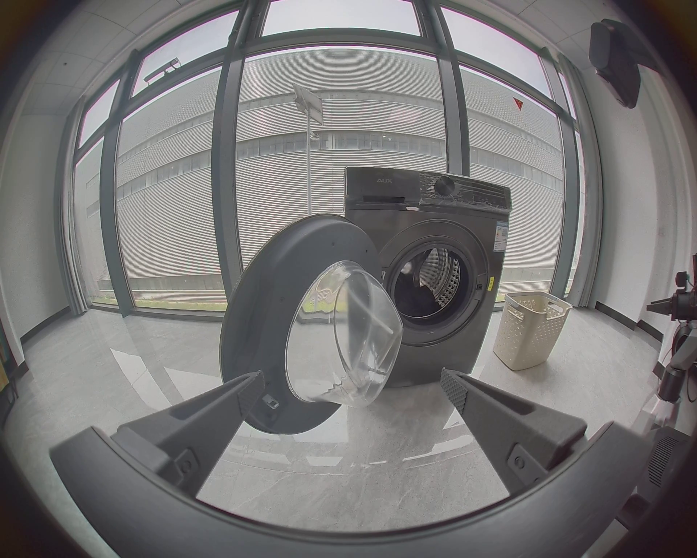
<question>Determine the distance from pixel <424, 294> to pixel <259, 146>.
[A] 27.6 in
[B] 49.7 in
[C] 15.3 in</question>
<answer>[B]</answer>
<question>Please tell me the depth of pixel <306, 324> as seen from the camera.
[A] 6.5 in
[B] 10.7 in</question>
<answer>[B]</answer>
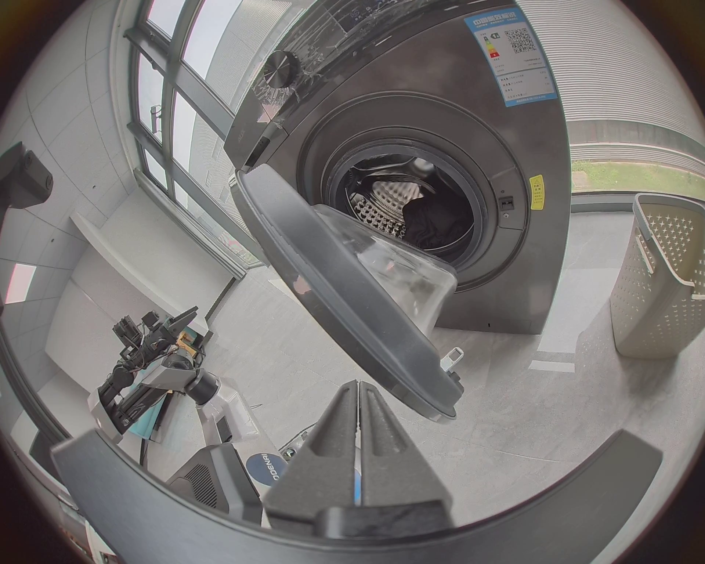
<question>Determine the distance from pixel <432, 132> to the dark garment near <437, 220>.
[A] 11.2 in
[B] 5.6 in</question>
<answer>[A]</answer>
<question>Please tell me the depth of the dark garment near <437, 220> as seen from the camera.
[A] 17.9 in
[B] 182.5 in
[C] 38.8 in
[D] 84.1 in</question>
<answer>[A]</answer>
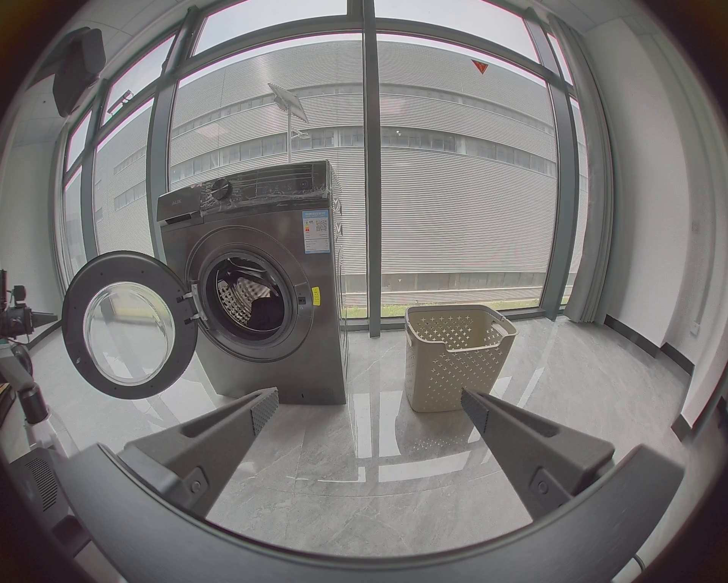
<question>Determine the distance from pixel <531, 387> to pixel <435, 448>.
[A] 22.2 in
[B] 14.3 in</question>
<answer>[A]</answer>
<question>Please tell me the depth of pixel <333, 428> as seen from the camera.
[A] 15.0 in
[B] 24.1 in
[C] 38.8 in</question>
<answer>[B]</answer>
